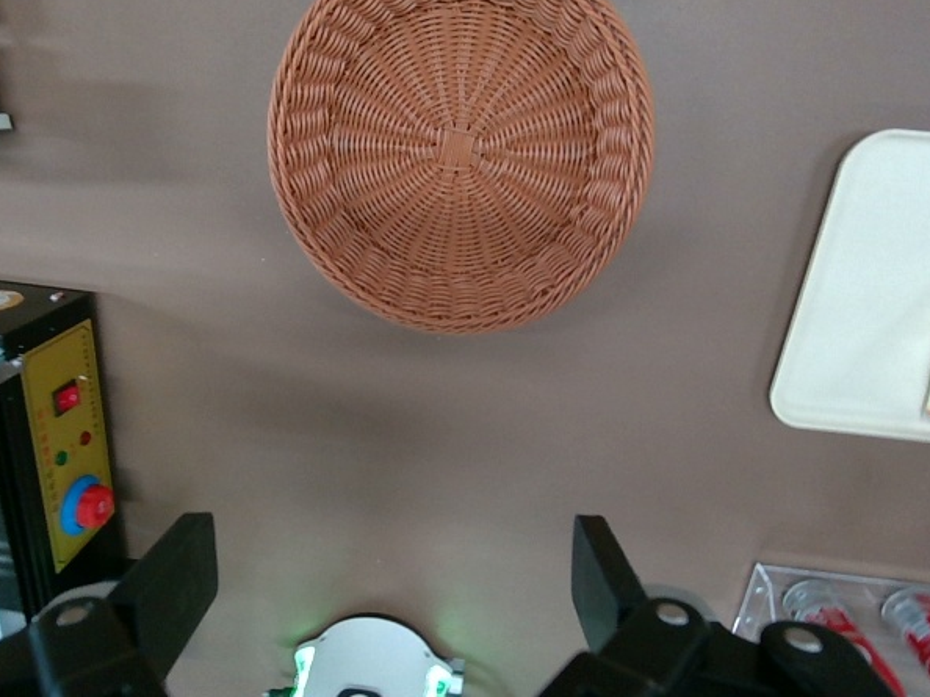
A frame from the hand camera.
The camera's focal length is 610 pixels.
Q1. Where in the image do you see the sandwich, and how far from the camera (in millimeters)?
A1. not in the image

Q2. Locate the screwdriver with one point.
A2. screwdriver not found

